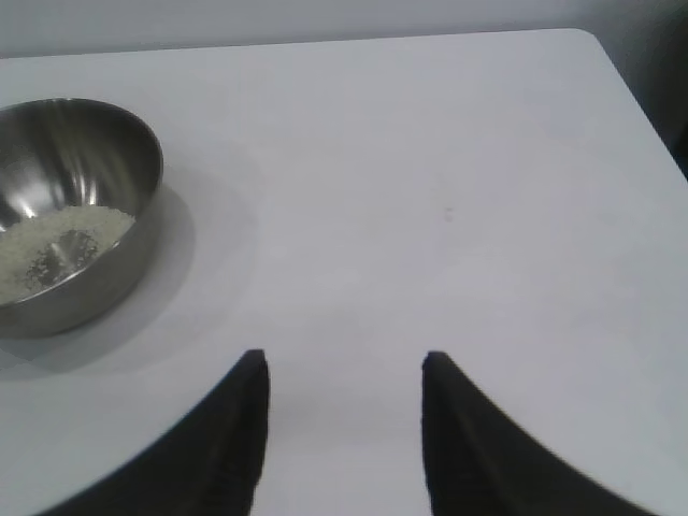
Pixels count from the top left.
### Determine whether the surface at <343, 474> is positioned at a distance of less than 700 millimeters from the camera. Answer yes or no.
Yes

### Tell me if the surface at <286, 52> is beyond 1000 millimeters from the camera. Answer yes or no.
No

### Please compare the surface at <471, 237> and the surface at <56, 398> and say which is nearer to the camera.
surface at <56, 398>

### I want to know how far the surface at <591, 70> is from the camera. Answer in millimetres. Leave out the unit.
569

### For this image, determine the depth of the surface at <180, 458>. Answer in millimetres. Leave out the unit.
79

